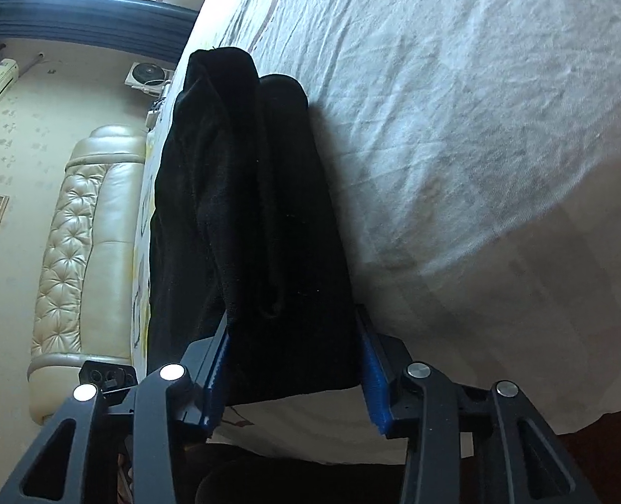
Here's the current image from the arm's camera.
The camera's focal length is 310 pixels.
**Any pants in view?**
Yes.

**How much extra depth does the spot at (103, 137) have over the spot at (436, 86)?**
~155.6 cm.

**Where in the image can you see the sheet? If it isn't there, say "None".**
(493, 102)

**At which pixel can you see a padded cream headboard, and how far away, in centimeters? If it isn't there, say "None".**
(79, 242), 129.5 cm

